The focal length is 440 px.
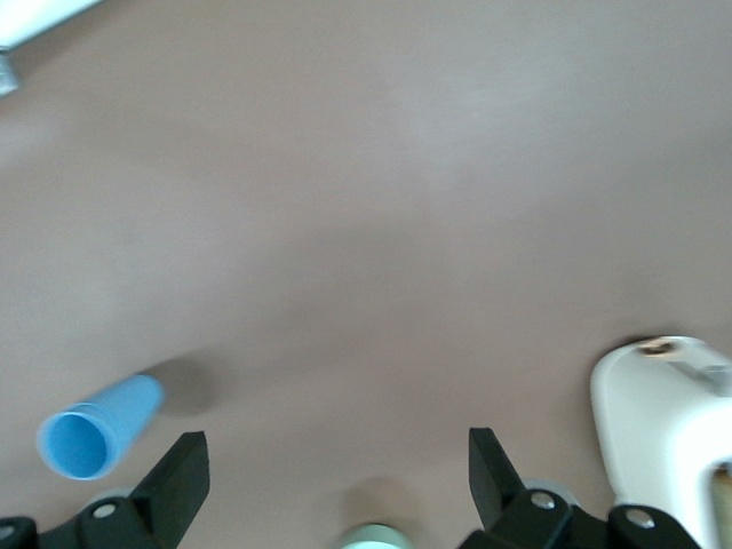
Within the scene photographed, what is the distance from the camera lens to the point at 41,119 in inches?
20.79

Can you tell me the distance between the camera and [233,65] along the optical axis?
19.91 inches

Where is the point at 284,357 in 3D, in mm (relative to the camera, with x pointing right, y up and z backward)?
(-112, -107, -586)

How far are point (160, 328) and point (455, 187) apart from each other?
1.392 ft

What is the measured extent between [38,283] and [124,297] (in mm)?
118

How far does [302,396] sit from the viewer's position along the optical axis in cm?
59.5

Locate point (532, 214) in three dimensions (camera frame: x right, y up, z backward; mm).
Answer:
(193, 73, -523)

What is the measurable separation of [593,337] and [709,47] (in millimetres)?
345

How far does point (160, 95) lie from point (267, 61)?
134 mm

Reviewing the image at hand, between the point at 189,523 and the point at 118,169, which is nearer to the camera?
the point at 189,523

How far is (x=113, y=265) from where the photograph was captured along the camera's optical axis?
57.3cm

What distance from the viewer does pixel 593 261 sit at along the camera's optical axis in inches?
20.84

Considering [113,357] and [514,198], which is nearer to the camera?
[514,198]

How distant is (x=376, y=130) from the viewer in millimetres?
517

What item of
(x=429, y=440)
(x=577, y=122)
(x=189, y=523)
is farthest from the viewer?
(x=429, y=440)

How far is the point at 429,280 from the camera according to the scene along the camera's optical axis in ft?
1.80

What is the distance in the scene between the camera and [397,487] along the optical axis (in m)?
0.61

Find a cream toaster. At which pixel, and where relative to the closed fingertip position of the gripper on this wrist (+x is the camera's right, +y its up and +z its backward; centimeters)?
[663,424], offset (29.1, -8.1, -25.2)
